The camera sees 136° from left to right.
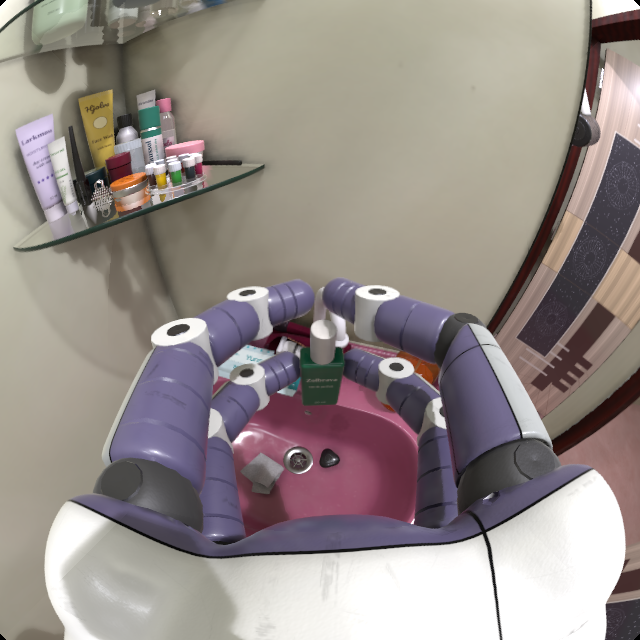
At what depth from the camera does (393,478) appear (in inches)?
17.04

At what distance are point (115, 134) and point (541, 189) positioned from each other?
1.976 ft

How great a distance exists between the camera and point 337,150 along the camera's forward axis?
273mm

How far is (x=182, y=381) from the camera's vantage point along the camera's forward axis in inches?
3.21

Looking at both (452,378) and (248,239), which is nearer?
(452,378)

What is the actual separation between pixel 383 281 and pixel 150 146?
37.7 cm

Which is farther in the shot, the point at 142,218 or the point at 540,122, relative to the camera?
the point at 142,218

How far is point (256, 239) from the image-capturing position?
1.271 feet

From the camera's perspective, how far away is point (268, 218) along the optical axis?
358 millimetres

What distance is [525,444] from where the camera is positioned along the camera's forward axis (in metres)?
0.048

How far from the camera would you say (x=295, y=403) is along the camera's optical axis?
48.5 cm

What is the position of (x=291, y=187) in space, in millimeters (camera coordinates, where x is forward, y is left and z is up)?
(319, 37, 171)

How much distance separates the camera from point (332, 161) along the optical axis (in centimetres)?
28.4

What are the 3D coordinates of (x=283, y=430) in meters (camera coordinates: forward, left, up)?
(0.561, 0.081, -0.245)

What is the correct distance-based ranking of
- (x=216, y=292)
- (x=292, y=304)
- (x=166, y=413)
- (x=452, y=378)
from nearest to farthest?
(x=166, y=413) < (x=452, y=378) < (x=292, y=304) < (x=216, y=292)

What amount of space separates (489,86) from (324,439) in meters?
0.657

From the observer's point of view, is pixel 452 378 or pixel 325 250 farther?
pixel 325 250

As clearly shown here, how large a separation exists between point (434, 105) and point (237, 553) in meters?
0.348

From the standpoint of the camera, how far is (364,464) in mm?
506

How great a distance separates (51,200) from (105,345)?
26.9cm

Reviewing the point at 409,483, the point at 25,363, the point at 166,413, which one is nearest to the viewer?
the point at 166,413

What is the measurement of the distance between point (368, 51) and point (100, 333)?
0.551m

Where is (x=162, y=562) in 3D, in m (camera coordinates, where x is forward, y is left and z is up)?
(0.027, 0.027, -0.042)
